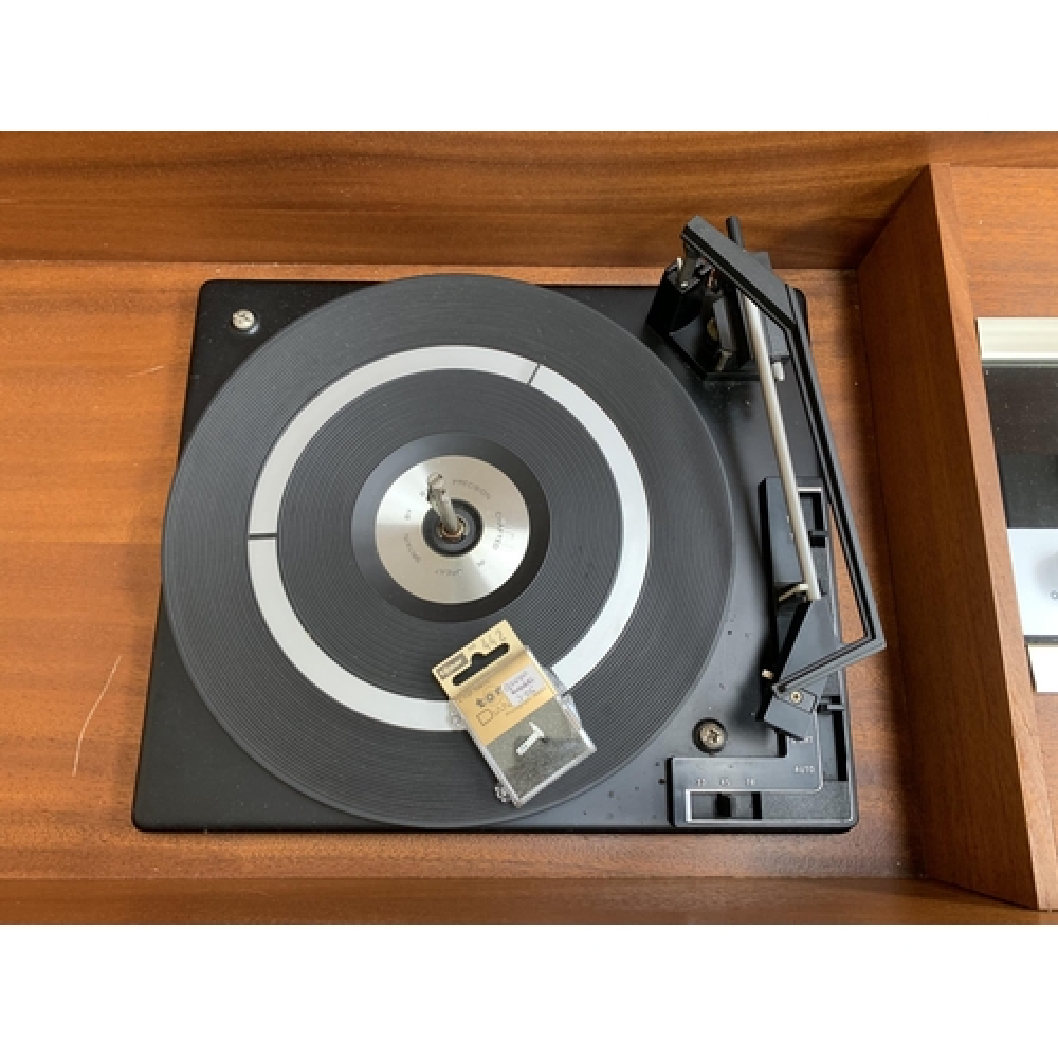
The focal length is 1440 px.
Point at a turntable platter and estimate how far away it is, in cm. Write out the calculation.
Location: (405, 593)
Endpoints: (176, 640), (709, 436)
Size in the image = sqrt((709 - 176)^2 + (640 - 436)^2) = 571 px
Real size: about 27.8 cm
Distance = focal length * real size / size in the image = 1440 * 27.8 / 571 = 70.1 cm
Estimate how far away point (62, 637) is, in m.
0.726
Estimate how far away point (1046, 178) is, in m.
0.722
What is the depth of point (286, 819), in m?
0.668
